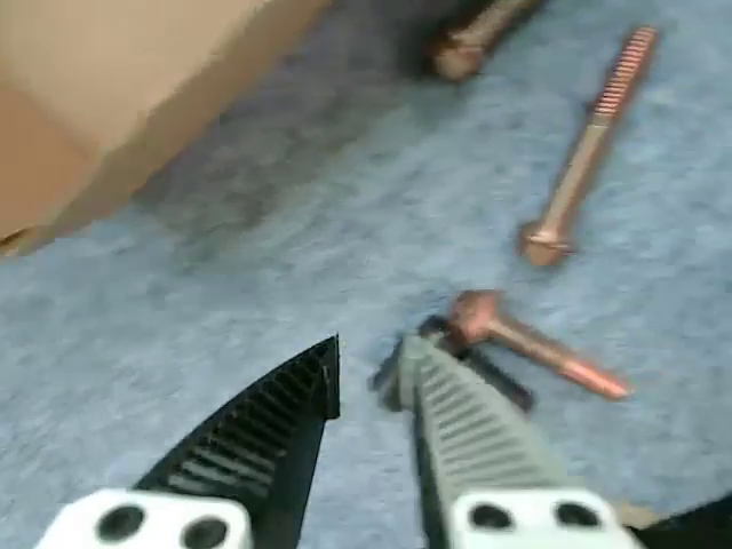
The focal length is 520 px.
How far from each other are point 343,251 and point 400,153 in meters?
0.037

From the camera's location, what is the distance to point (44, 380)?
20.0 centimetres

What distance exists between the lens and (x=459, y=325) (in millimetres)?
169

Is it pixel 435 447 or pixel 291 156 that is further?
pixel 291 156

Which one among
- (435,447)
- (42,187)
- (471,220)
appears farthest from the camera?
(471,220)

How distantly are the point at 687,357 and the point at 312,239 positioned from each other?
13.9cm

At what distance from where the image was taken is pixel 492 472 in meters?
0.083

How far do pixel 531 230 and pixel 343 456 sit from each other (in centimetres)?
11.5

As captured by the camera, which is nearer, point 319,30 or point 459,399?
point 459,399

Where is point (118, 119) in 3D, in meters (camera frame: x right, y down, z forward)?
(-0.072, -0.045, 0.158)

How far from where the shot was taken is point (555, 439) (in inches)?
7.91

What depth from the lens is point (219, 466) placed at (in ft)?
0.280

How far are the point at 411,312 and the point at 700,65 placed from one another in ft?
0.367

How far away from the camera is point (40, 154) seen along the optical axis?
14.7 centimetres

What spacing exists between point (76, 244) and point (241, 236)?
0.186 ft

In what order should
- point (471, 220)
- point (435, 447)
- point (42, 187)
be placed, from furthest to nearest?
point (471, 220)
point (42, 187)
point (435, 447)

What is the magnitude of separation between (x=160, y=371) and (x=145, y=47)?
11.3 cm

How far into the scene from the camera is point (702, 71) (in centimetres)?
14.7

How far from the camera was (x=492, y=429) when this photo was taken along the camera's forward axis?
9.3 centimetres

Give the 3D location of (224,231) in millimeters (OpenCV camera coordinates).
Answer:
(-44, -12, 171)

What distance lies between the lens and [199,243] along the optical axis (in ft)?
0.568

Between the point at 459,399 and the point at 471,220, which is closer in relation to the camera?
the point at 459,399

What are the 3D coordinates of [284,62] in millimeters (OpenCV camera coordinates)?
(-21, -59, 149)
